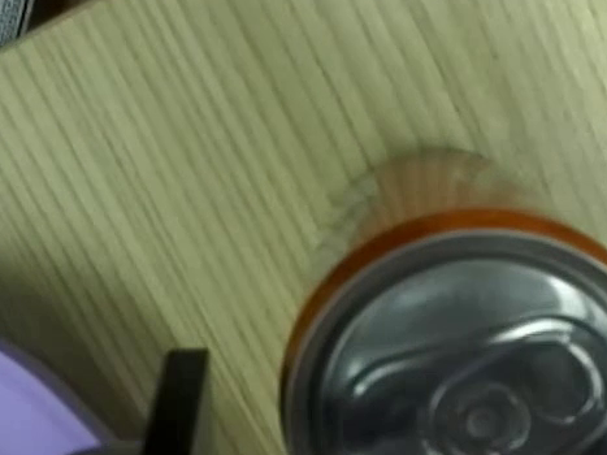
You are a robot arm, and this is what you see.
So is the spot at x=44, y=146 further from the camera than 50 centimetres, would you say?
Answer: no
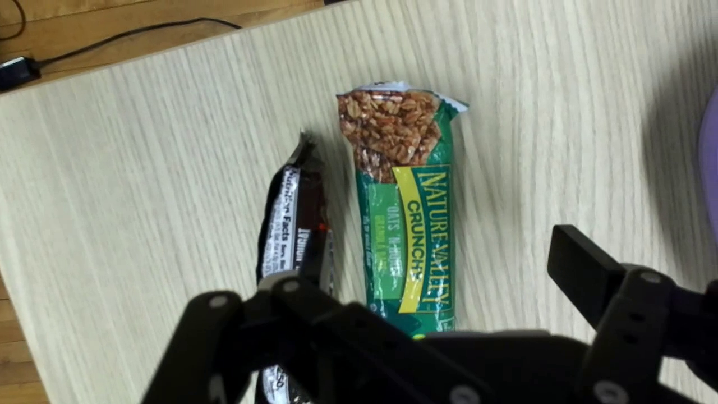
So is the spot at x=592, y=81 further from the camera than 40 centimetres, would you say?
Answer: no
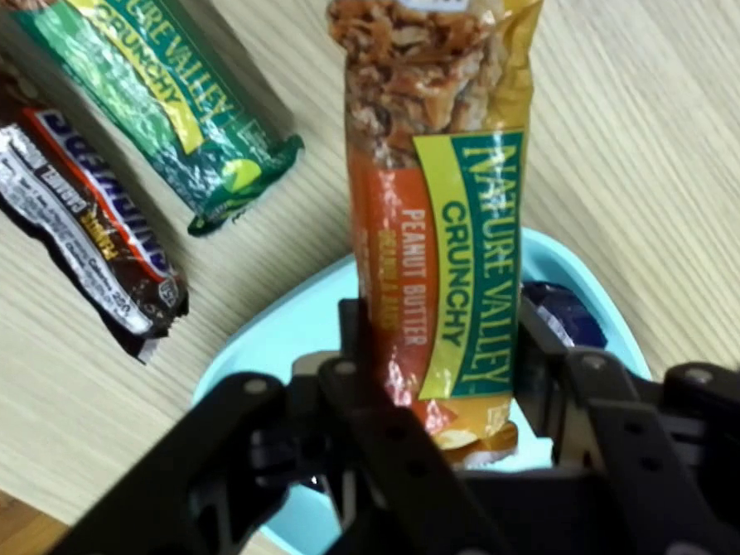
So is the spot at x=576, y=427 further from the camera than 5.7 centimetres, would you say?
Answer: yes
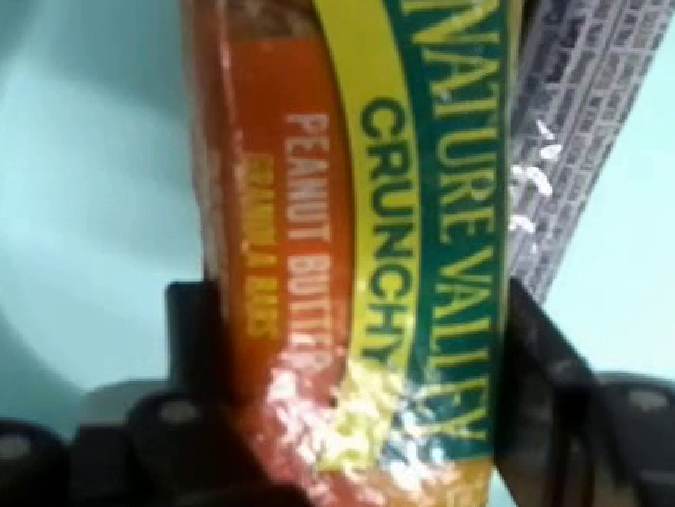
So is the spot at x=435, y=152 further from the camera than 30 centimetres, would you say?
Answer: no
